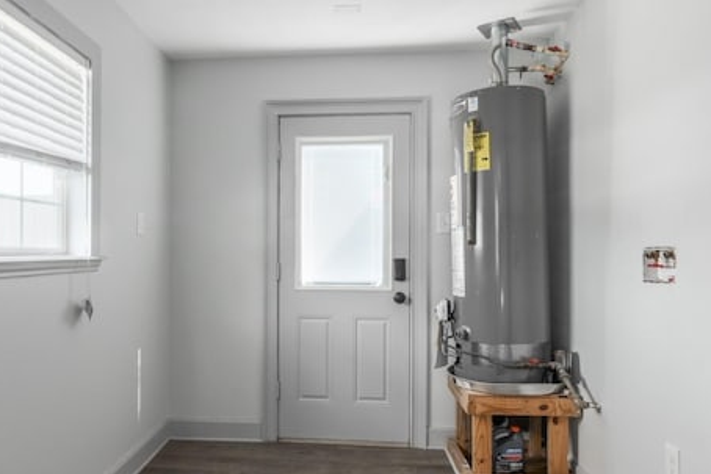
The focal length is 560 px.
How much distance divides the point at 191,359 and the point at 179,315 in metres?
0.29

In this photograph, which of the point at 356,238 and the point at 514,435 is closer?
the point at 514,435

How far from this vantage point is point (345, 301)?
11.2 feet

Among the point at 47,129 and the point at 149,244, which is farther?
the point at 149,244

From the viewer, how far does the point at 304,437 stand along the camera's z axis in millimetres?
3397

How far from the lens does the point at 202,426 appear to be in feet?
11.0

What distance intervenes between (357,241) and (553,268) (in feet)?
3.65

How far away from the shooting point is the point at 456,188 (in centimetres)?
293

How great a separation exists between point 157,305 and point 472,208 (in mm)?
1838

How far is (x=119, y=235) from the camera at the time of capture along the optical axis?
2.63 meters

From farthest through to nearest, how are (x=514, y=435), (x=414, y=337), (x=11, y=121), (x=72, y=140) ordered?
(x=414, y=337) → (x=514, y=435) → (x=72, y=140) → (x=11, y=121)

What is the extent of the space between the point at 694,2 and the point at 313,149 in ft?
6.71

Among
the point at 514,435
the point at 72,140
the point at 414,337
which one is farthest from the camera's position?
the point at 414,337

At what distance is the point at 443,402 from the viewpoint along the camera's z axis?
3.37 m

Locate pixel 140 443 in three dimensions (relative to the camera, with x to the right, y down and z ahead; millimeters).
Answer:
(-1159, 1113, 2863)

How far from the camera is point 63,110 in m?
2.13

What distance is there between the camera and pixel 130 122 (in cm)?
279

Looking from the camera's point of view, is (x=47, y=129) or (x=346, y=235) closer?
(x=47, y=129)

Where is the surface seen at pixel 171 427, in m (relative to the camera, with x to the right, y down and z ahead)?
(-1.15, 1.20, 3.35)

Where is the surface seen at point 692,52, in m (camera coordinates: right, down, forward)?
(1.09, -0.60, 1.96)

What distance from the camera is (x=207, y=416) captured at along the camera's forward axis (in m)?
3.38

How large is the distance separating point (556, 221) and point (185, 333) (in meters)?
2.26

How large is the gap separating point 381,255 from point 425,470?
1245mm
